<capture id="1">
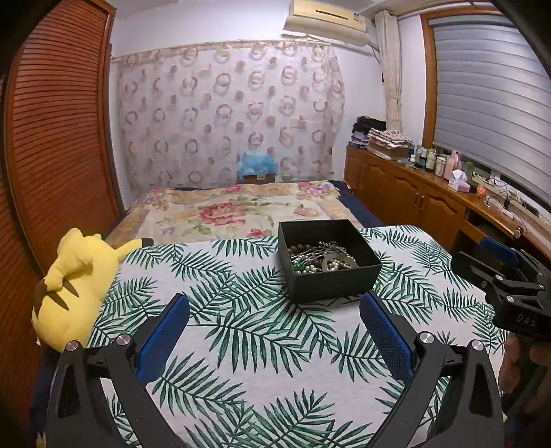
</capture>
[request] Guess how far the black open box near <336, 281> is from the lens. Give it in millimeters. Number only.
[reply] 264
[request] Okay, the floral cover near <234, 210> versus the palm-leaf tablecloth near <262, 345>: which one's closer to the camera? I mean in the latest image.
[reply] palm-leaf tablecloth
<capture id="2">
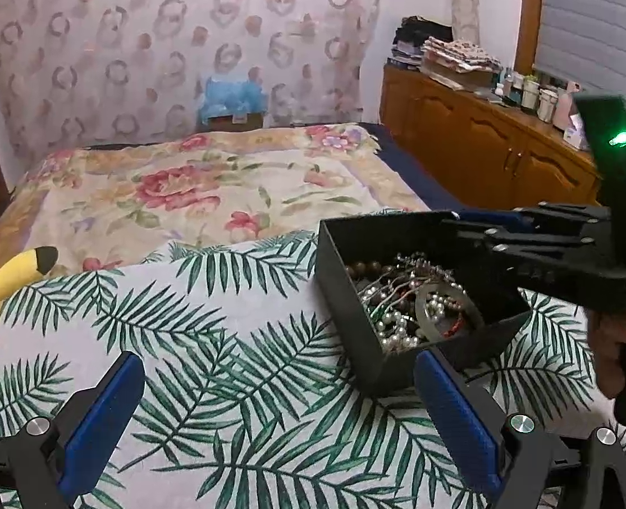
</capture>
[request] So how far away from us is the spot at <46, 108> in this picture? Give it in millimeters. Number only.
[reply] 1404
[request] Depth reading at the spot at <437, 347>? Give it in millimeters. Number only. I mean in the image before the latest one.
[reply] 54
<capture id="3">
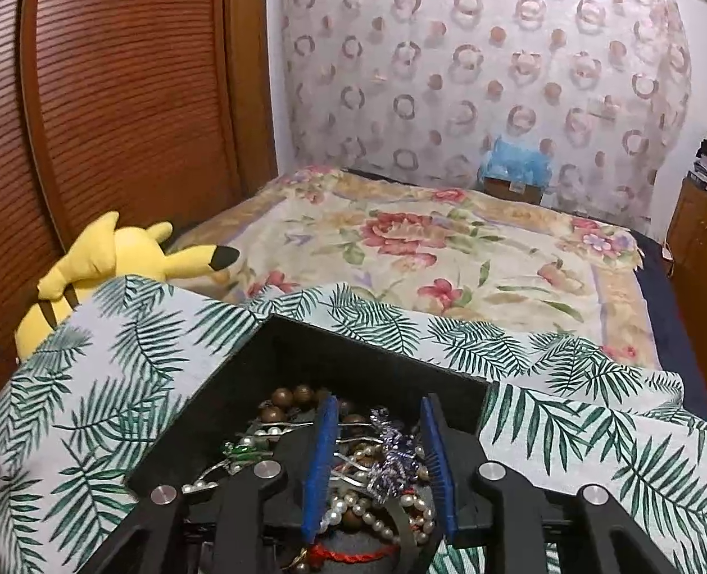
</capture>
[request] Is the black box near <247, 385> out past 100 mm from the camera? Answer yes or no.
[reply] Yes.
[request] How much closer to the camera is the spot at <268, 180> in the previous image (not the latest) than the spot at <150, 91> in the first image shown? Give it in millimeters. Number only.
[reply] 374
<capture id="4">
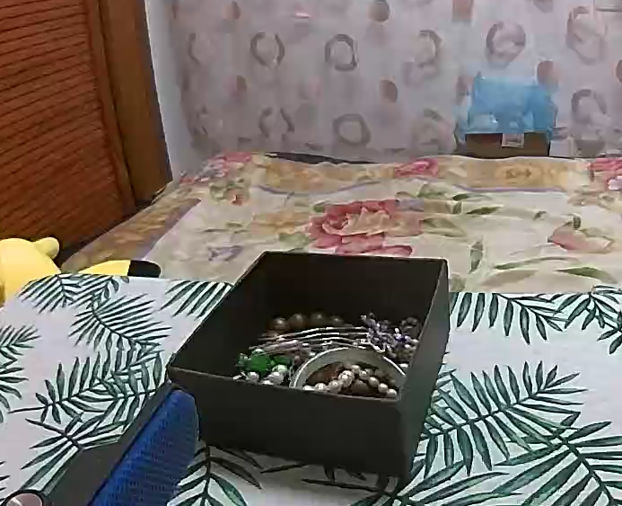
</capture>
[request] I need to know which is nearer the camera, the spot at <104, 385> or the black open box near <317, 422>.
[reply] black open box near <317, 422>
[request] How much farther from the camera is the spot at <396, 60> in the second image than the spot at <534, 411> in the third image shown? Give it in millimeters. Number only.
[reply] 1747
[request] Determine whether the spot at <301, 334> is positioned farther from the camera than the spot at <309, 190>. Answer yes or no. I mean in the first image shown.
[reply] No.
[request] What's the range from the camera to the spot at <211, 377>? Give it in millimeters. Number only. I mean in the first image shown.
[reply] 184
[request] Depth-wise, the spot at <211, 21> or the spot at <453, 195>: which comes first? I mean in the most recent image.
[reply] spot at <453, 195>
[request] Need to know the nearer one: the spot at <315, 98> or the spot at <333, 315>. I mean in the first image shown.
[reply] spot at <333, 315>
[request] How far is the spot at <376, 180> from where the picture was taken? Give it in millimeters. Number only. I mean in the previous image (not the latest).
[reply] 1335
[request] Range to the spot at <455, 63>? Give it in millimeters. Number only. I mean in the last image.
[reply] 1978
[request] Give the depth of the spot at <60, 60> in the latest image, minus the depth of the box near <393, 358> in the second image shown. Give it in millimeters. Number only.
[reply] 1018
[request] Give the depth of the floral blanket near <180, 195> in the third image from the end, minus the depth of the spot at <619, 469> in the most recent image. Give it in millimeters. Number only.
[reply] 714
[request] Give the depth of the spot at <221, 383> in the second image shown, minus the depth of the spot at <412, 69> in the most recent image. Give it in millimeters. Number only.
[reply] -1822
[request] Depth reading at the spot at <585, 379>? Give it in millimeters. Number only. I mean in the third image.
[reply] 372
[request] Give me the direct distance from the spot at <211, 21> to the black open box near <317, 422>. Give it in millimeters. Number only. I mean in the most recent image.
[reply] 2247
